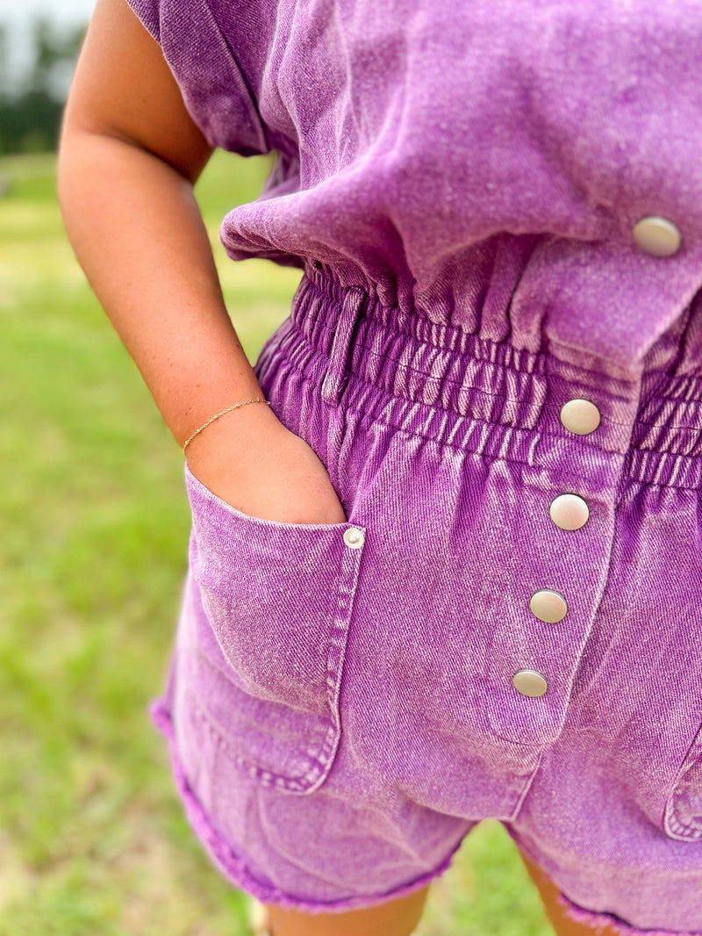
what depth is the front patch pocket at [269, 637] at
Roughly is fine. 71cm
